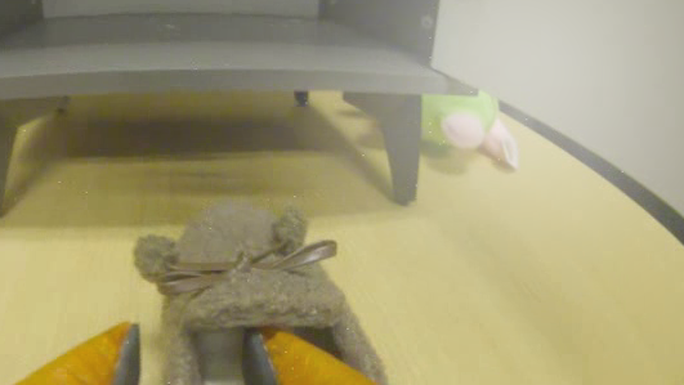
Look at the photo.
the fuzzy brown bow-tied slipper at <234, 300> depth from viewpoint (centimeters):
13.6
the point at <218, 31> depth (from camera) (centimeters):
30.4
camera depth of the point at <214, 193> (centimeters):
30.9
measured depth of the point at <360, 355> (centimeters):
15.9
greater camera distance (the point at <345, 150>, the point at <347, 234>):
point at <345, 150>
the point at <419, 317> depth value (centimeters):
23.9
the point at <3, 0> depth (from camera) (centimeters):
21.6
